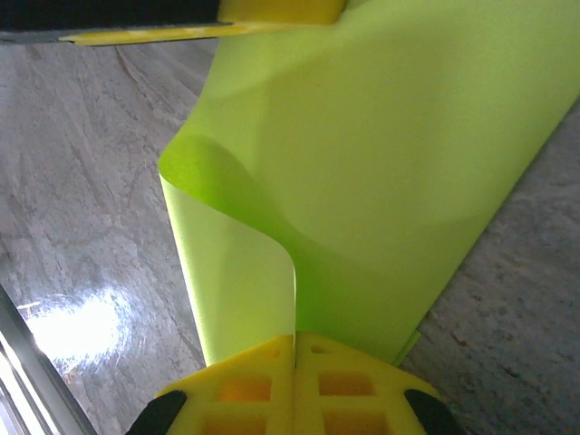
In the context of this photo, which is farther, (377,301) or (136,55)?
(136,55)

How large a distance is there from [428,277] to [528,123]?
37 millimetres

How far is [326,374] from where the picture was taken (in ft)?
0.23

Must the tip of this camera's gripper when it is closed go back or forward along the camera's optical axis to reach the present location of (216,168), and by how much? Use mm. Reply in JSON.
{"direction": "forward", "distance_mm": 20}

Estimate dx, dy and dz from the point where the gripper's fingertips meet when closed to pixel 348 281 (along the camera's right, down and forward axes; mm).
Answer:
(14, -19, -2)

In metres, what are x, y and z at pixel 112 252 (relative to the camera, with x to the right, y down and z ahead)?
(-0.082, 0.016, 0.161)

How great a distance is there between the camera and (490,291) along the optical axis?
7.3 cm

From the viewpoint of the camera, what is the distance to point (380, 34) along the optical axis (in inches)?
3.13

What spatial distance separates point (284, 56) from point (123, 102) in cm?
8.7

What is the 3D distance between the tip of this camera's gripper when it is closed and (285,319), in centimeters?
1.2

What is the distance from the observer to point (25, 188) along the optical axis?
0.714 ft

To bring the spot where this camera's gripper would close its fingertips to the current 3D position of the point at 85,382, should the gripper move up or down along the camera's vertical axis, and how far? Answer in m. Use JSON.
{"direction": "down", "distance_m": 0.053}

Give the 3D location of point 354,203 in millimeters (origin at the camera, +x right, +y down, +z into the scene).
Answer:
(16, -4, 87)

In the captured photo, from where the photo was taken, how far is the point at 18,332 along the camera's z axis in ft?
0.82

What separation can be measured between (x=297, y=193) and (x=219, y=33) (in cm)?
4.4

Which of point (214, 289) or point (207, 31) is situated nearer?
point (207, 31)

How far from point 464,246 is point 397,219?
0.01 m

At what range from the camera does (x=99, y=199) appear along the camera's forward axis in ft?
0.54

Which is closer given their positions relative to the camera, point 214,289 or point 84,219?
point 214,289

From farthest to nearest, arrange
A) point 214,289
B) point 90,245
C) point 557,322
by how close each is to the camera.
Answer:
1. point 90,245
2. point 214,289
3. point 557,322

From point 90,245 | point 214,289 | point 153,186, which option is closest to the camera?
point 214,289

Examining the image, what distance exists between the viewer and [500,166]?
0.230ft

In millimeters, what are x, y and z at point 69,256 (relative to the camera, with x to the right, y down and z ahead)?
(-119, 20, 188)

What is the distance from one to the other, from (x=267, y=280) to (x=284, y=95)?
0.05m

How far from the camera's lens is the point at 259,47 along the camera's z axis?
9.9 cm

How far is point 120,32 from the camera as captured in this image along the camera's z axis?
62mm
